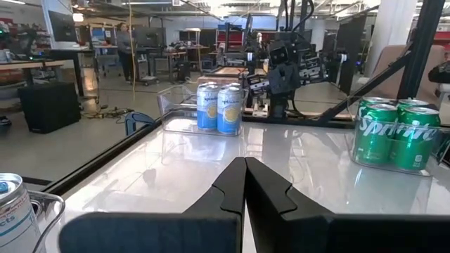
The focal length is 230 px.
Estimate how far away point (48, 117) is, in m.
2.986
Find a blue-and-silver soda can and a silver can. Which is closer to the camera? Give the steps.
Blue-and-silver soda can: pixel (208, 90), depth ≈ 63.0 cm
Silver can: pixel (19, 228), depth ≈ 16.7 cm
Depths: 16.7 < 63.0
Answer: silver can
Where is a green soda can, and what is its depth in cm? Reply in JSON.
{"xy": [369, 100], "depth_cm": 52.4}
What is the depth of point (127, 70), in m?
4.654
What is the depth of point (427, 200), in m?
0.377
